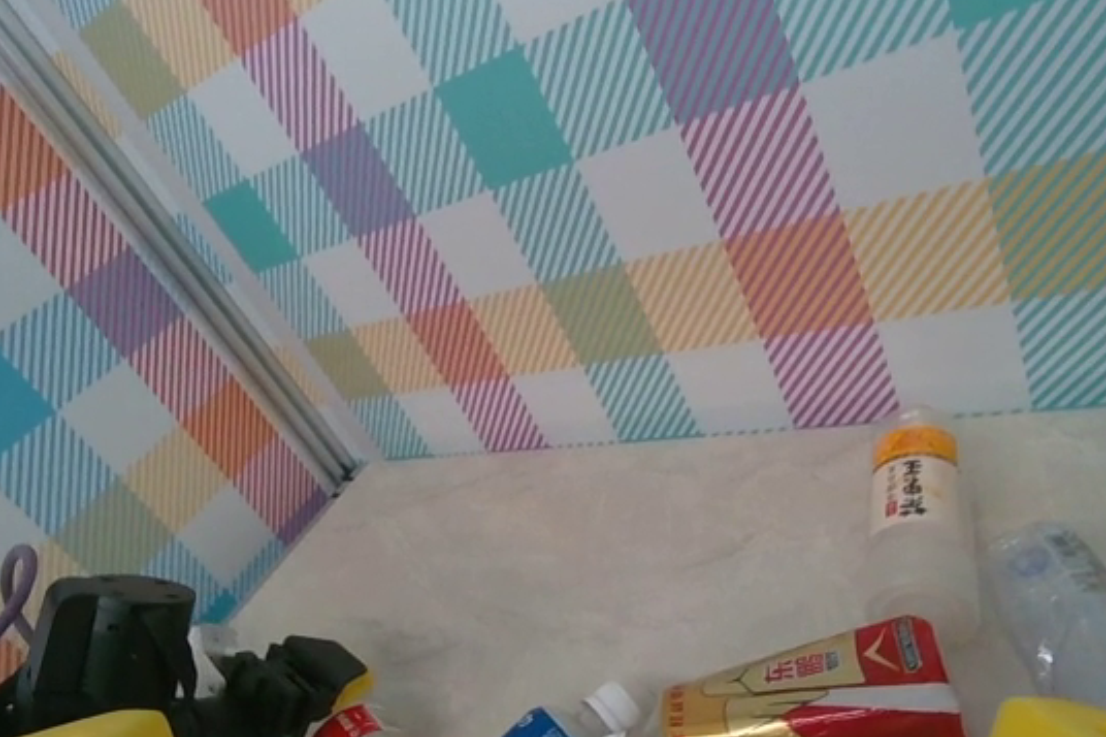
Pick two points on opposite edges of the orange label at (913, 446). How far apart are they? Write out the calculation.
Physical size: about 4.6 cm
Edges: (876, 449), (956, 443)
Size in pixels = sqrt((956 - 876)^2 + (449 - 443)^2) = 80 px
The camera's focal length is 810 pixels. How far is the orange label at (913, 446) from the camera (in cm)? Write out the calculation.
Depth = focal length * physical size / size in pixels = 810 * 4.6 / 80 = 46.6 cm
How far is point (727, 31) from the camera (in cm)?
49.0
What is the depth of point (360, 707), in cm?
52.6
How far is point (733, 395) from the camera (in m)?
0.68
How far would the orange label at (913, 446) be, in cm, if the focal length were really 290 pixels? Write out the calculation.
Depth = focal length * physical size / size in pixels = 290 * 4.6 / 80 = 16.7 cm
